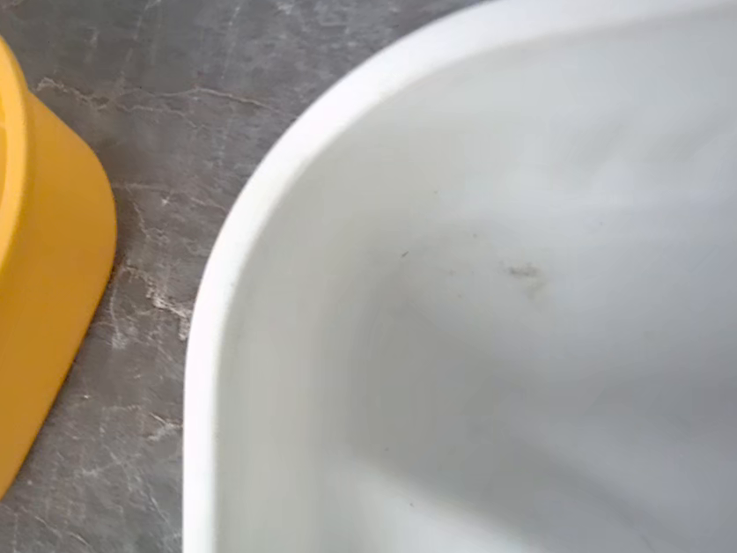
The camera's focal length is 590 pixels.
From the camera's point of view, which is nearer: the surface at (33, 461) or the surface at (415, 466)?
the surface at (415, 466)
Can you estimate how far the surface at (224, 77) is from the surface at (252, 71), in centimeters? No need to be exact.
1 cm
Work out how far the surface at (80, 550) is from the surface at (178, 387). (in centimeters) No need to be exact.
6 cm
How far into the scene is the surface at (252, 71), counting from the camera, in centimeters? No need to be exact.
20 cm
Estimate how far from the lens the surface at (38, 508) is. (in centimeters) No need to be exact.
18 cm
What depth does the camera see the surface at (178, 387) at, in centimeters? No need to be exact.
18 cm
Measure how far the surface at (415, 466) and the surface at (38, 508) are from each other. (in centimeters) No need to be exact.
13 cm
